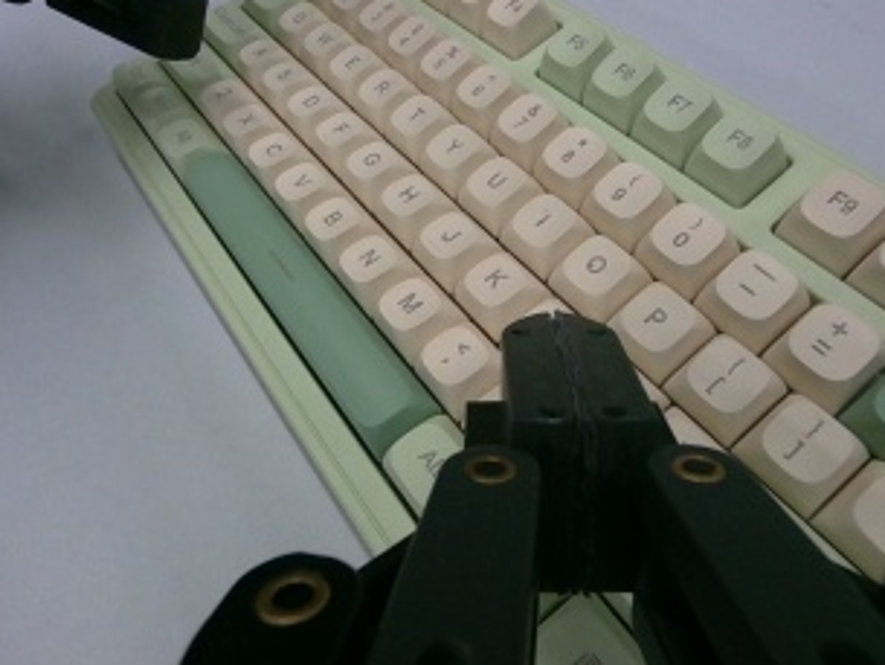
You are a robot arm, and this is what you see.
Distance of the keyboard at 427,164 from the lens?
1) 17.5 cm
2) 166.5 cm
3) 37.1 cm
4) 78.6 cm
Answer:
1) 17.5 cm
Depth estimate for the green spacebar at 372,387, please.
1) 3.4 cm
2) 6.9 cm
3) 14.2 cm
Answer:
3) 14.2 cm
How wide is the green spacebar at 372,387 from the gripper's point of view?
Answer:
1.7 cm
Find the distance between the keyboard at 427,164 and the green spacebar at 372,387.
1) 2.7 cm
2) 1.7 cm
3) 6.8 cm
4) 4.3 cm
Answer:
3) 6.8 cm
